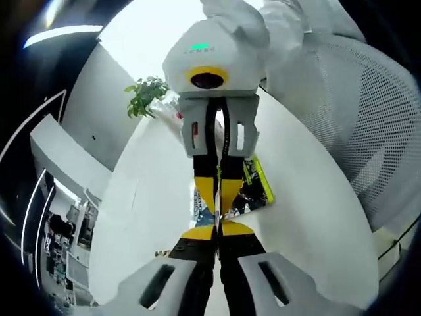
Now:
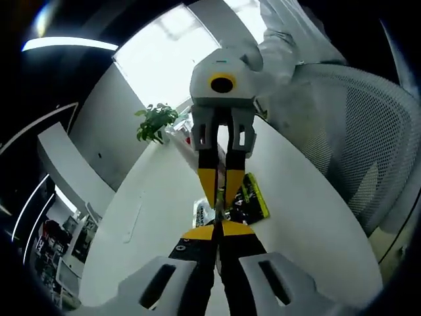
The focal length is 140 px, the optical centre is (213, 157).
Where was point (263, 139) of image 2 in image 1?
[263, 110]
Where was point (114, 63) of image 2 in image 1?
[100, 43]
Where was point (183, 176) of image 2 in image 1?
[178, 152]
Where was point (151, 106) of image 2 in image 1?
[141, 80]
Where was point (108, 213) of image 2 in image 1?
[106, 196]
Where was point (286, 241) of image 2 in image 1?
[291, 230]
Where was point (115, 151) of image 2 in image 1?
[108, 129]
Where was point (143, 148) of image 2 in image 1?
[136, 123]
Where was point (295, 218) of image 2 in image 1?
[301, 206]
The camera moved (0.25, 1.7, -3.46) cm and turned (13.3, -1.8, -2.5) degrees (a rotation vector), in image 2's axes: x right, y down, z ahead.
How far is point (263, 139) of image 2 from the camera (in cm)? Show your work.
In image 1: (263, 110)
Lens distortion: too large to triangulate
Depth ≈ 38.4 cm
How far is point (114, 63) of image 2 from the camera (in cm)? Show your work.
In image 1: (100, 43)
Lens distortion: too large to triangulate
Depth ≈ 173.3 cm
